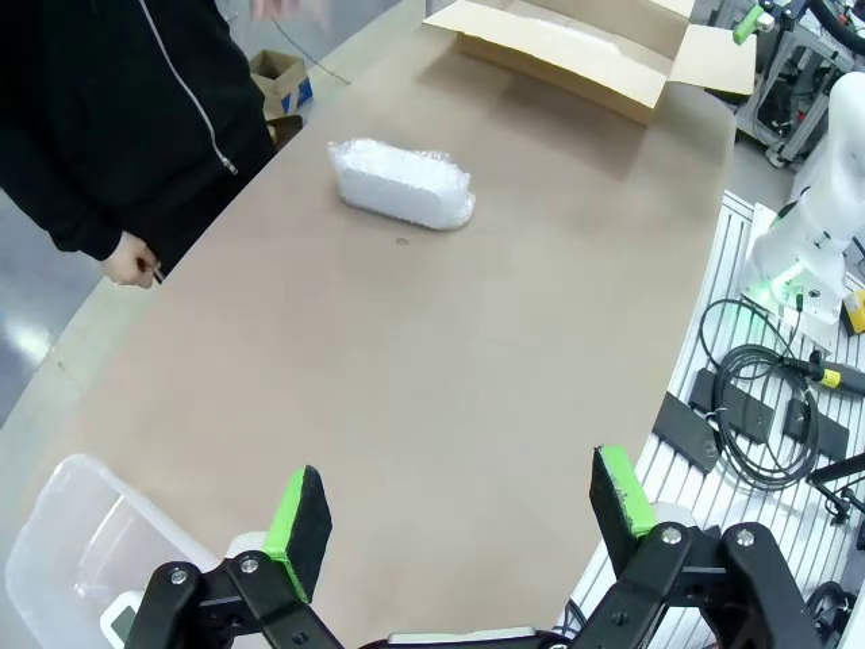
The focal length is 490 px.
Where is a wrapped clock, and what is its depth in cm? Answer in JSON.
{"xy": [403, 184], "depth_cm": 52.8}
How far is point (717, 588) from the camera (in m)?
0.090
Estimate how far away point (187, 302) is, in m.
0.552
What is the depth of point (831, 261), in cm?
61.0
